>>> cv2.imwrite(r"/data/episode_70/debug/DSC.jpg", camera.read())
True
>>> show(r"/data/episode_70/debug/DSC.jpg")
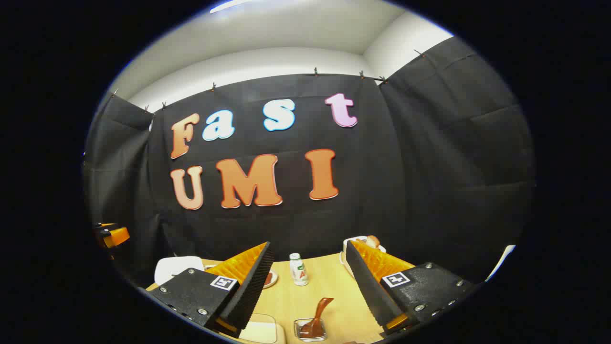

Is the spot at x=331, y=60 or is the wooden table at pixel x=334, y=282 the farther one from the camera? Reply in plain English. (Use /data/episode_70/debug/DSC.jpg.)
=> The spot at x=331, y=60 sits farther back.
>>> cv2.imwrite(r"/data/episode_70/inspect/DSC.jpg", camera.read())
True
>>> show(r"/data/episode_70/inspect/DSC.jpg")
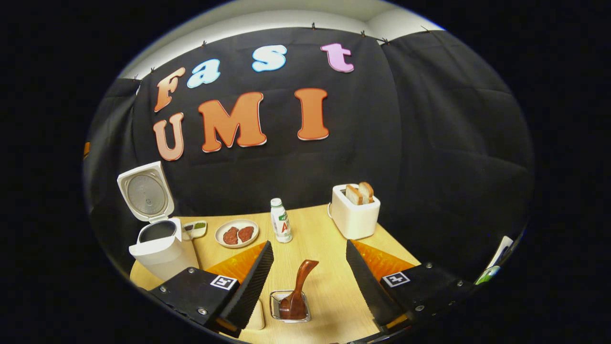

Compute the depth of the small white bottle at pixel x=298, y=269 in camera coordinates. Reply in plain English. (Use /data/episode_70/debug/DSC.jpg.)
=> The small white bottle at pixel x=298, y=269 sits about 48.9 cm away.
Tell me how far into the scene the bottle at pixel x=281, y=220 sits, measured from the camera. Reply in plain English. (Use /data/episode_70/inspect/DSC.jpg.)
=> Somewhere near 49.5 cm.
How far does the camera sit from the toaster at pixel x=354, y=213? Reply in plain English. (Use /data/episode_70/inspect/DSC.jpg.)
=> The camera is 45.2 cm from the toaster at pixel x=354, y=213.
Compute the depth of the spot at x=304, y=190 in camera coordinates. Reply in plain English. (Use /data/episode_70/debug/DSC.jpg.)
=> It's roughly 86.8 cm from the lens.
